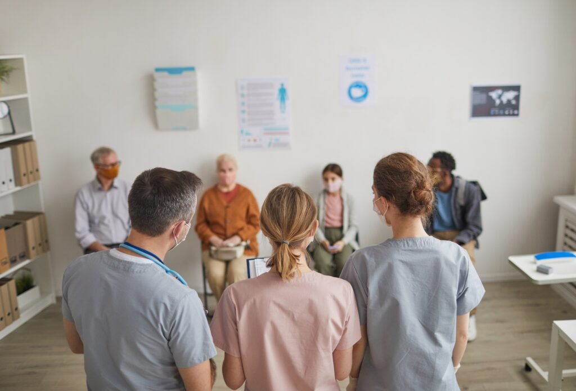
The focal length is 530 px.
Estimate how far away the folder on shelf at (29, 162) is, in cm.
425.0
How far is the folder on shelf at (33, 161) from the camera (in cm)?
432.4
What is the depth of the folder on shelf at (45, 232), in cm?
437.9
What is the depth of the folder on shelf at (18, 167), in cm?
413.7
